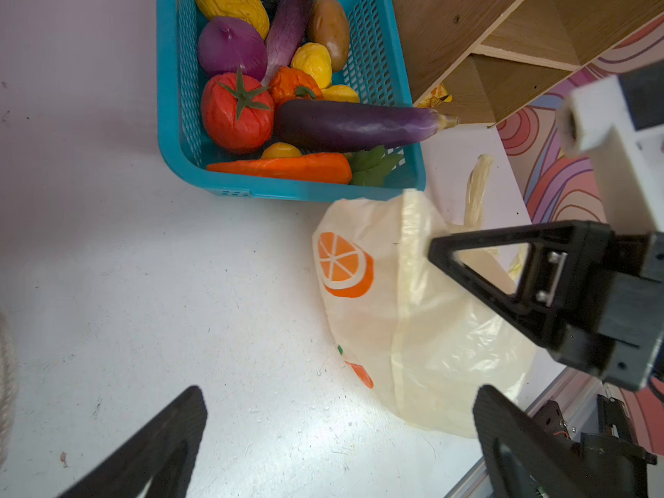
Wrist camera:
What would it take, sideways and vertically, for the arm to point at the teal basket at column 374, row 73? Give it in cm.
5.3 cm right, then 11.2 cm up
In the end effector's frame, what is the left/right and up/down move toward the tomato at column 235, row 101? Give it in cm.
10.1 cm left, then 8.3 cm up
How distant is the plastic bag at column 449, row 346 from the gripper fingertips? Give it in cm.
14.0 cm
How deep is the teal basket relative to the fingertips, in the gripper's pointing direction? Give it in cm.
37.5 cm
